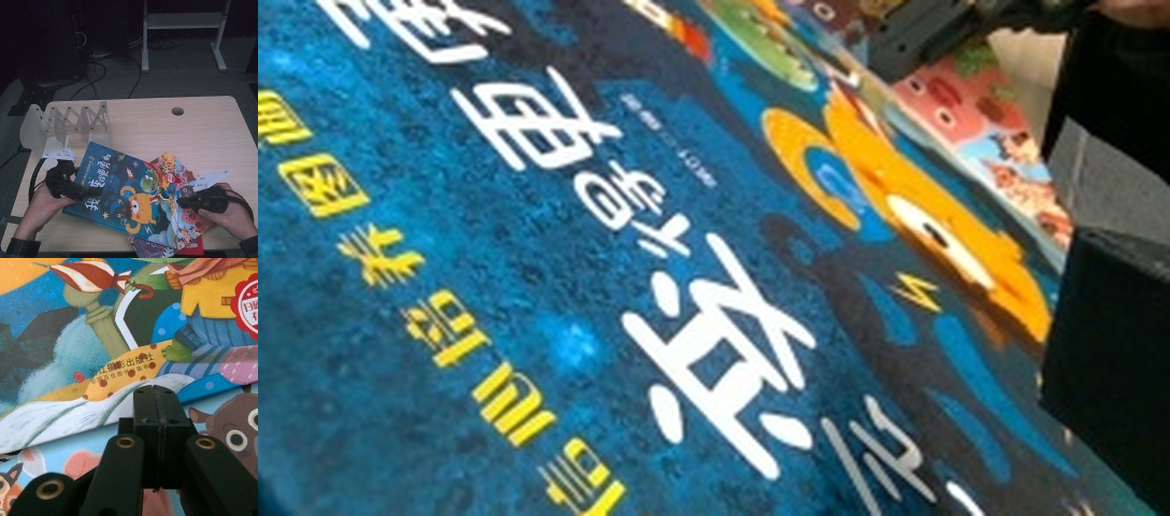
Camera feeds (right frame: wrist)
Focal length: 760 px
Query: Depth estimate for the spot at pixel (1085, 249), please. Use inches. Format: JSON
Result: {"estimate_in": 3.5}
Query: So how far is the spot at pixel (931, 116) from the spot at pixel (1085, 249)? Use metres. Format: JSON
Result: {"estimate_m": 0.246}
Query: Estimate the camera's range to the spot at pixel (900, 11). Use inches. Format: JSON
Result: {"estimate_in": 11.9}
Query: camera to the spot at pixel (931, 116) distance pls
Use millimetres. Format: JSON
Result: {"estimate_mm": 324}
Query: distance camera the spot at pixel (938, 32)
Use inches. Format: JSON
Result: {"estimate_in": 11.7}
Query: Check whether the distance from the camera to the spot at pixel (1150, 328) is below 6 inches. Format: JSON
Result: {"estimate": true}
